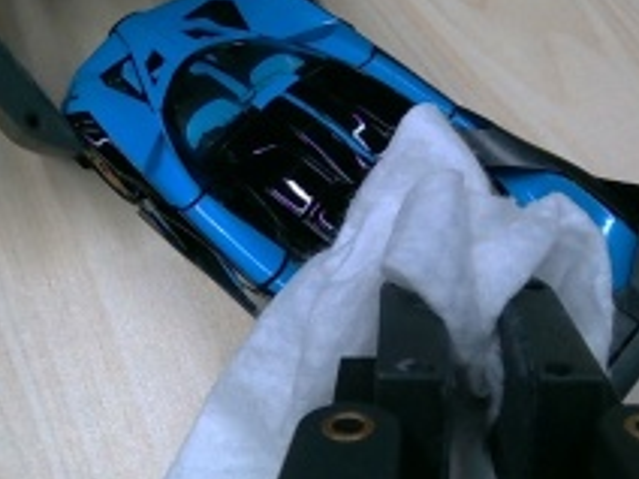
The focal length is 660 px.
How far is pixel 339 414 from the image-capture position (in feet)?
0.224

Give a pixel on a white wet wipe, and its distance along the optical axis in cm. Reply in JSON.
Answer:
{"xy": [420, 233], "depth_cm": 8.7}

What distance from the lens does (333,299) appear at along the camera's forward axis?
0.307 feet

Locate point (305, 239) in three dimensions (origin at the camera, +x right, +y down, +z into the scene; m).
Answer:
(-0.002, 0.000, 0.131)

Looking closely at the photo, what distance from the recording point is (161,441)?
0.139 m

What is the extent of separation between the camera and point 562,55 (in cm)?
18.6

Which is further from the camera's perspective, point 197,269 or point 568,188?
point 197,269

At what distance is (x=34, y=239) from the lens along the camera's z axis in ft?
0.547

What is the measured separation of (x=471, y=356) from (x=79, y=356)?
9.9 centimetres

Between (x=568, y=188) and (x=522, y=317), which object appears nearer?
(x=522, y=317)

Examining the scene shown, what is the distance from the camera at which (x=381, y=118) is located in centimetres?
14.5

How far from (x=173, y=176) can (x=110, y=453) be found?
5.9 centimetres

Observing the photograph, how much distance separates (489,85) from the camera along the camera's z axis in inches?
7.16

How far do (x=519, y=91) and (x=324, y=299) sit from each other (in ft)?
0.371

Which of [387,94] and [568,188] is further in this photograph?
[387,94]

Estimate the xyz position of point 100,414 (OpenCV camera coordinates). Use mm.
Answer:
(-46, 37, 143)

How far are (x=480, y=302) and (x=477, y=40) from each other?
12.7 centimetres

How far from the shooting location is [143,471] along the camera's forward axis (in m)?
0.136
